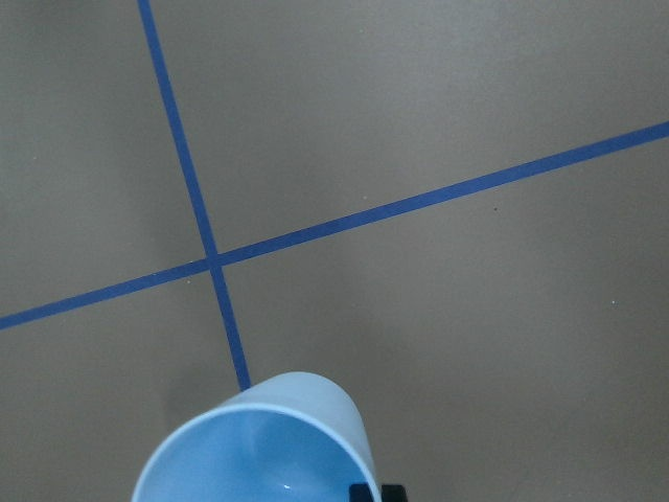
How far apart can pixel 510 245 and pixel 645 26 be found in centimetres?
17.7

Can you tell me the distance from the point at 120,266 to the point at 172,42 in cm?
18.8

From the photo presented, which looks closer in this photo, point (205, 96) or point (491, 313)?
point (491, 313)

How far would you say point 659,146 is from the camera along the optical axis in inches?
12.95

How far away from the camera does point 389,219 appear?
0.36 meters

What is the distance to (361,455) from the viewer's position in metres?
0.17

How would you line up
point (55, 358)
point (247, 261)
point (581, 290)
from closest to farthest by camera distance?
1. point (581, 290)
2. point (247, 261)
3. point (55, 358)

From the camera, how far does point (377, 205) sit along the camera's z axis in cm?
36.1

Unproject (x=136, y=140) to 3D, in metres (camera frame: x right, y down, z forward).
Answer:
(-0.163, -0.089, 0.396)

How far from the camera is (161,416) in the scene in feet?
1.26

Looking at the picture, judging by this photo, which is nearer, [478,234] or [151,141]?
[478,234]

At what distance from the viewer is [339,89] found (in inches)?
14.50

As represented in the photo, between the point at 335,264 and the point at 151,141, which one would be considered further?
the point at 151,141

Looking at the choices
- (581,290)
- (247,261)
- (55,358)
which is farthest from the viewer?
(55,358)

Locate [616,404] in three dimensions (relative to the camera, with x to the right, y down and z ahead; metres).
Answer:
(0.193, 0.106, 0.329)

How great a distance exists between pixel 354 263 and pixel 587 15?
241 mm

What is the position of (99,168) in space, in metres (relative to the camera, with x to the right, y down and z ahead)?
(-0.195, -0.067, 0.401)

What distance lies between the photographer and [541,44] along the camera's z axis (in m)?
0.34

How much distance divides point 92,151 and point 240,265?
0.16 m

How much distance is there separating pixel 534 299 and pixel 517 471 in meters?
0.12

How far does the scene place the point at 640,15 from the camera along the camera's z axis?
33.3 centimetres

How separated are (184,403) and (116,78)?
10.69 inches

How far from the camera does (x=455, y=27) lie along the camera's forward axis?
35.5 cm
